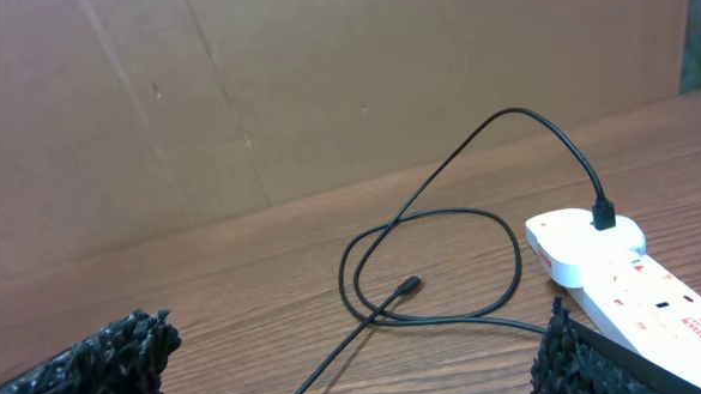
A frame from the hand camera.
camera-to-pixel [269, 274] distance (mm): 474
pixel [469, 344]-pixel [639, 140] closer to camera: pixel [469, 344]
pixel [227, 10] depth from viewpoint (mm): 533
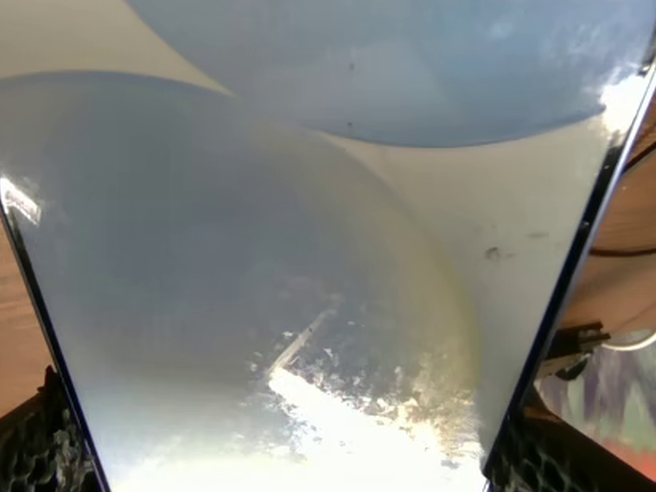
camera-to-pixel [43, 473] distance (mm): 77
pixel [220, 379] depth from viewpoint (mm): 80
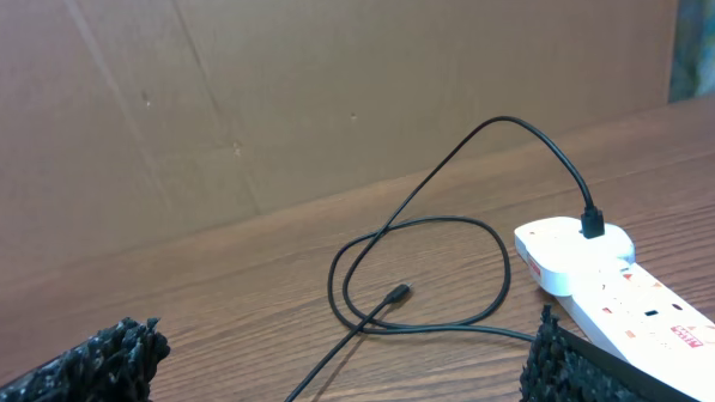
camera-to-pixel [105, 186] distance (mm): 620
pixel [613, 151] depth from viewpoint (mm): 520
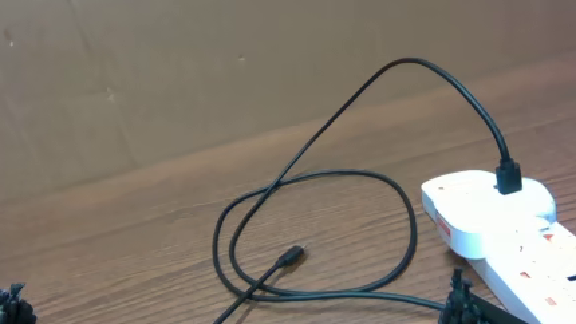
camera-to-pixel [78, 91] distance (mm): 574
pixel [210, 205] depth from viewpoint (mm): 491
